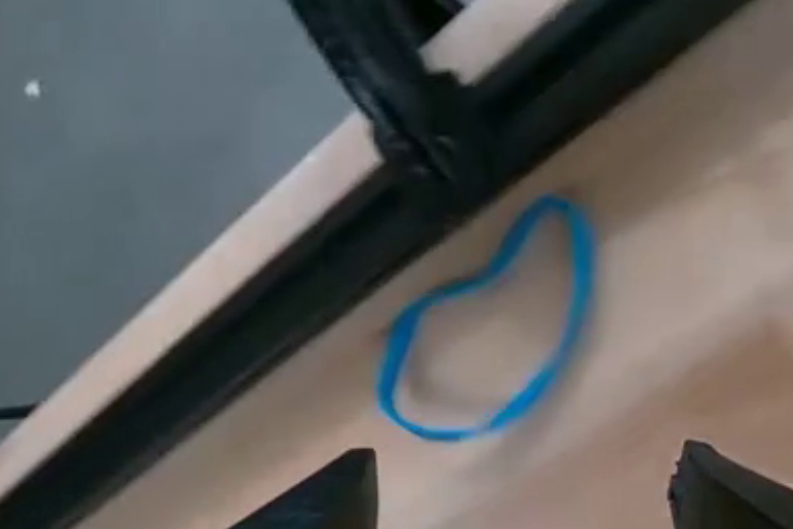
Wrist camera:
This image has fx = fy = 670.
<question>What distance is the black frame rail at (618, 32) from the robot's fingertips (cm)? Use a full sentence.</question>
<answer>The Euclidean distance from the gripper fingertips to the black frame rail at (618, 32) is 10.6 centimeters.</answer>
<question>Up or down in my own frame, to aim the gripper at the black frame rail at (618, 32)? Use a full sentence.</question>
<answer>In the gripper's own frame, the vertical direction toward the black frame rail at (618, 32) is up.</answer>
